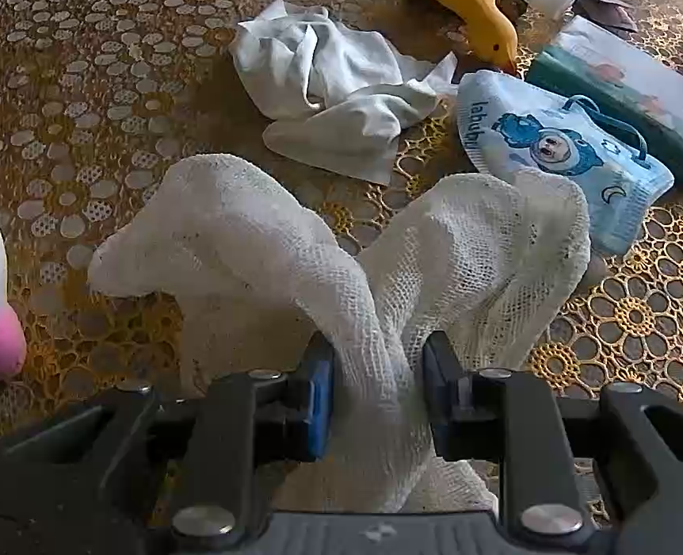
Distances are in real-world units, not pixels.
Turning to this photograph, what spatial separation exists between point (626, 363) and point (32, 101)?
0.949 ft

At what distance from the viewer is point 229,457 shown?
7.6cm

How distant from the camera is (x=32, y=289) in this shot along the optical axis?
0.20m

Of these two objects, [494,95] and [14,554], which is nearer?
[14,554]

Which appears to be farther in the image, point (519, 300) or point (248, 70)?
point (248, 70)

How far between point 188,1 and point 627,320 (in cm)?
29.0

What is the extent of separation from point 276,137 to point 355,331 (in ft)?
0.47

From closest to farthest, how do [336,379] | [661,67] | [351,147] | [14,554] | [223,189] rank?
[14,554], [336,379], [223,189], [351,147], [661,67]

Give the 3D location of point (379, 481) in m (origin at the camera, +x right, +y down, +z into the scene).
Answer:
(0.007, 0.043, 0.121)

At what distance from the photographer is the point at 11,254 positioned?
0.667ft

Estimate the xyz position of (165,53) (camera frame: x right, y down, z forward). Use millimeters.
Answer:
(-93, -114, 283)

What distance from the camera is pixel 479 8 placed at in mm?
303

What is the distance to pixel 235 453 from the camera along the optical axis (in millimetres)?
76

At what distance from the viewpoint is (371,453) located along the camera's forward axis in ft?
0.39

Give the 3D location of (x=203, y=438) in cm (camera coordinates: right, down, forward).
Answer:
(-2.0, 2.3, 8.0)

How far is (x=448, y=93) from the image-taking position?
28.0 centimetres

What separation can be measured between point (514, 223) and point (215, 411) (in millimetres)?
104

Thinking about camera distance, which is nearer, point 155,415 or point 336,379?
point 155,415

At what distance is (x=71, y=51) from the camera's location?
0.904ft

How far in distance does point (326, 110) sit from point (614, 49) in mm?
191

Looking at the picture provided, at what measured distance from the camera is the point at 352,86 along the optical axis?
0.827 ft

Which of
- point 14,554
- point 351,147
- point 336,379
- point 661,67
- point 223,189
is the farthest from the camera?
point 661,67

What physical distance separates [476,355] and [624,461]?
78 mm
